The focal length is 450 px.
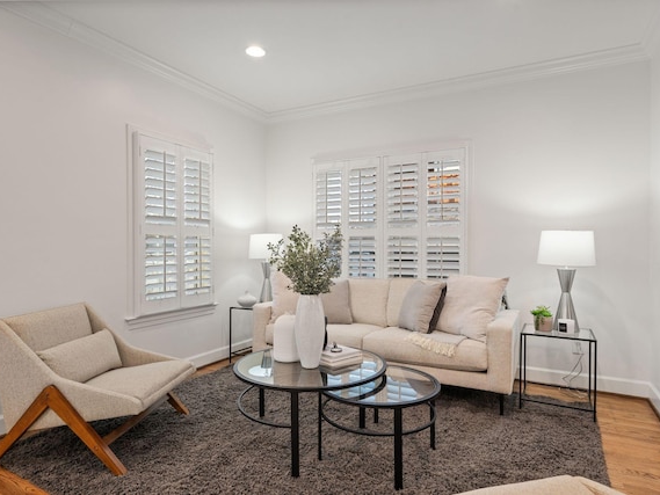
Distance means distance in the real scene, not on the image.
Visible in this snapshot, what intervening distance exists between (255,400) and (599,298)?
2.85 m

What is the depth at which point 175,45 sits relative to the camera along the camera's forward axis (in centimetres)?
348

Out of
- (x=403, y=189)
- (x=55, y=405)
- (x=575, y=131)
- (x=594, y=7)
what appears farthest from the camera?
(x=403, y=189)

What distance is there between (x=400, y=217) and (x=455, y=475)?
2.63 metres

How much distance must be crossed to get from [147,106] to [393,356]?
2900 mm

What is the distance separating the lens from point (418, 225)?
14.3 ft

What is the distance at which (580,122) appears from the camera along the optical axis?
3679 millimetres

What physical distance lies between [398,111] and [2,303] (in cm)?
364

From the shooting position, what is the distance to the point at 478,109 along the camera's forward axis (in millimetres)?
4110

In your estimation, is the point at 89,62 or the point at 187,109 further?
the point at 187,109

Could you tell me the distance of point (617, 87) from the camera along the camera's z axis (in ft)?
11.6

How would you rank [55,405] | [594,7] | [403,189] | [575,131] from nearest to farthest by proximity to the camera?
[55,405] → [594,7] → [575,131] → [403,189]

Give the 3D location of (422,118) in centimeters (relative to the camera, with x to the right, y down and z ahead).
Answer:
(91, -127, 438)

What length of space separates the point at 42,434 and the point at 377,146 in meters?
3.64

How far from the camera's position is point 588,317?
364 centimetres

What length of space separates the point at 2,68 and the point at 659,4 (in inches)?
164

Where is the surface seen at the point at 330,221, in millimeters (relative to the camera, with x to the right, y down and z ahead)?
(2, -278, 4868)

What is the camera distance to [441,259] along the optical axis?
4.22 metres

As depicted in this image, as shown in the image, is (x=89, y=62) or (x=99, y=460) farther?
(x=89, y=62)

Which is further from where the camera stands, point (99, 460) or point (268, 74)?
point (268, 74)

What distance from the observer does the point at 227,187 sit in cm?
471

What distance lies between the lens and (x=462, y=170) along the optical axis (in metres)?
4.15

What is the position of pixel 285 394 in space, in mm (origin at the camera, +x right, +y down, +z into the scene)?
(-339, 1139, 3462)
